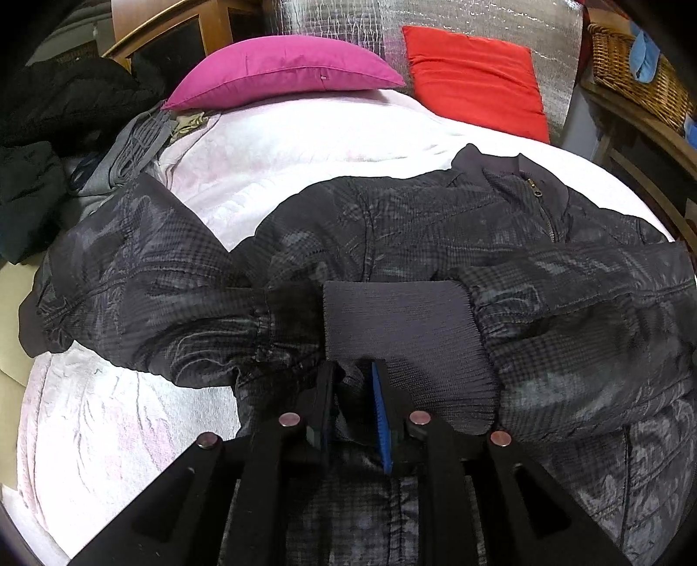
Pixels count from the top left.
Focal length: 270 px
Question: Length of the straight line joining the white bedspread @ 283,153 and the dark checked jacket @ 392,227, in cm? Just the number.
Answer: 27.1

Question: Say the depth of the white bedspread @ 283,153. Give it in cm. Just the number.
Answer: 36.4

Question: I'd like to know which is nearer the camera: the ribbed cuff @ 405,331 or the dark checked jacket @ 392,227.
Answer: ribbed cuff

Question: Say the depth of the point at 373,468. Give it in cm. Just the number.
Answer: 10.1

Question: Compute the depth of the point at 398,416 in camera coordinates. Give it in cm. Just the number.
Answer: 8.1

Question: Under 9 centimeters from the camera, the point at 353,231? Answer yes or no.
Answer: No.

